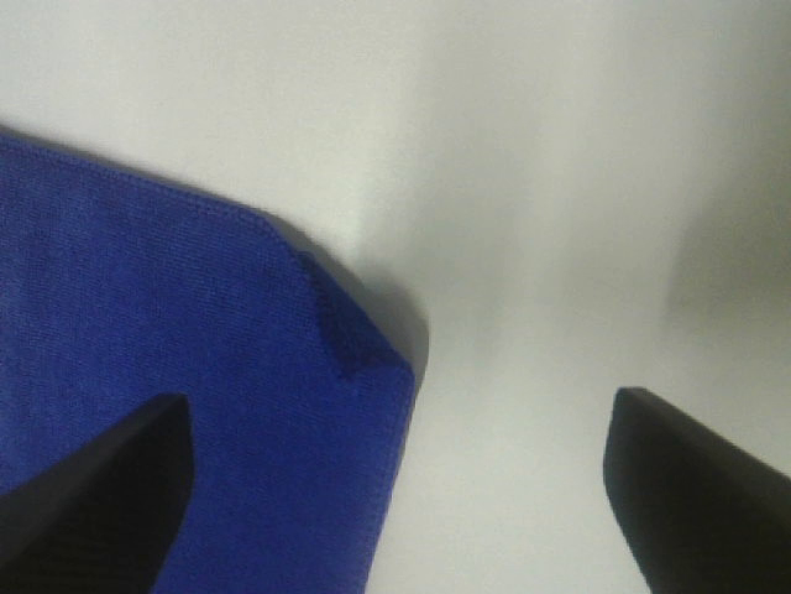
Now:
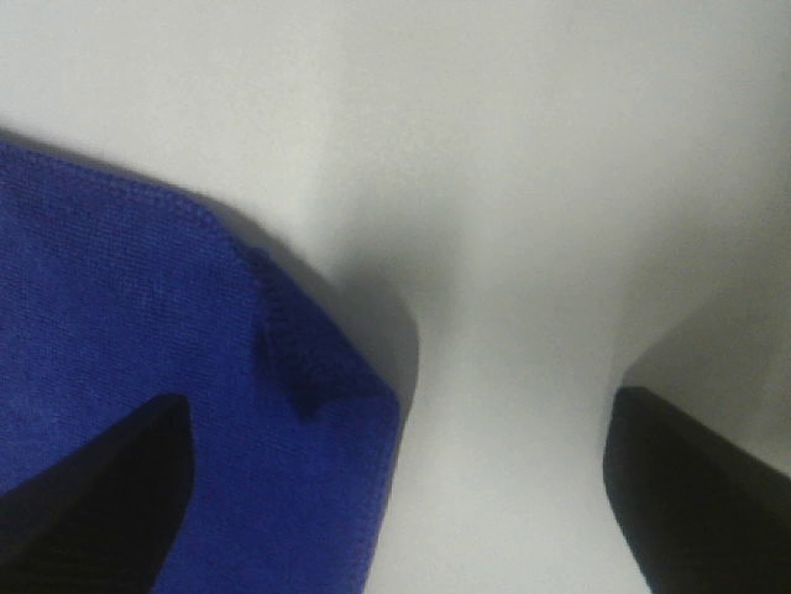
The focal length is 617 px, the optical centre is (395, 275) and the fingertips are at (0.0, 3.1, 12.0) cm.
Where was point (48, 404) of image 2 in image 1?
[115, 384]
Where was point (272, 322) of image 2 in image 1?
[319, 306]
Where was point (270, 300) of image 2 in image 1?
[316, 290]
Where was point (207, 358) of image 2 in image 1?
[257, 342]
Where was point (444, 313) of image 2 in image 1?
[453, 304]
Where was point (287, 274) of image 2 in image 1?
[328, 271]
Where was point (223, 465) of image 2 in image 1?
[264, 434]
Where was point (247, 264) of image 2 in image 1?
[299, 262]
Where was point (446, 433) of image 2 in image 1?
[453, 402]
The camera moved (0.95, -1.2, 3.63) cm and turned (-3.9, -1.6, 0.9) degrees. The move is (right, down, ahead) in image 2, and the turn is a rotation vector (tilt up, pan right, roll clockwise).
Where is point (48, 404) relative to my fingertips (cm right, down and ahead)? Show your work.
Same point in image 1: (115, 384)
Lens distortion: small
Without the rotation = (115, 384) rotated by (3.9, 1.6, -0.9) degrees = (140, 344)
Disparity in x = 140 - 48 = 92 px
Pixels from centre = 140 - 395 = -255 px
Depth = (focal length * move right - pixels from centre * move ahead) / disparity = (617 * 0.95 - (-255) * 3.63) / 92 = (586.15 - (-925.65)) / 92 = 1511.8 / 92 = 16.4 cm
Right of the camera = (x - centre x) * depth / focal length = (48 - 395) * 16.4 / 617 = -9.2 cm
Down from the camera = (y - centre y) * depth / focal length = (404 - 275) * 16.4 / 617 = 3.4 cm
Offset = (right, down, depth) - fingertips = (-9.2, 3.4, 16.4) - (0.0, 3.1, 12.0) = (-9.2, 0.3, 4.4) cm
If I closed now, would that point be between the fingertips? no
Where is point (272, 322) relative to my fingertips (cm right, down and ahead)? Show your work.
Same point in image 1: (319, 306)
Lens distortion: small
Without the rotation = (319, 306) rotated by (3.9, 1.6, -0.9) degrees = (337, 265)
Disparity in x = 337 - 272 = 65 px
Pixels from centre = 337 - 395 = -58 px
Depth = (focal length * move right - pixels from centre * move ahead) / disparity = (617 * 0.95 - (-58) * 3.63) / 65 = (586.15 - (-210.54)) / 65 = 796.69 / 65 = 12.3 cm
Right of the camera = (x - centre x) * depth / focal length = (272 - 395) * 12.3 / 617 = -2.5 cm
Down from the camera = (y - centre y) * depth / focal length = (322 - 275) * 12.3 / 617 = 0.9 cm
Offset = (right, down, depth) - fingertips = (-2.5, 0.9, 12.3) - (0.0, 3.1, 12.0) = (-2.5, -2.2, 0.3) cm
If I closed now, would that point be between the fingertips? no
